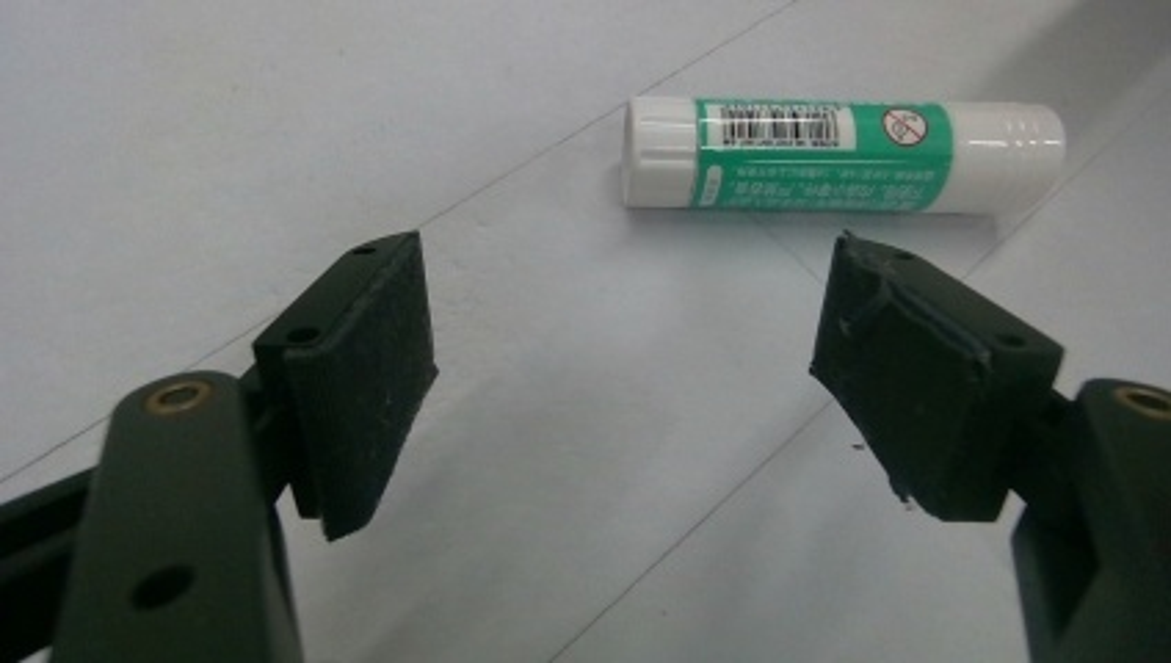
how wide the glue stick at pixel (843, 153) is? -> approximately 2.3 centimeters
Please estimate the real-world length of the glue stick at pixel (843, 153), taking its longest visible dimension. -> approximately 9.7 centimeters
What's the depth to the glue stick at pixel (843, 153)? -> approximately 13.0 centimeters
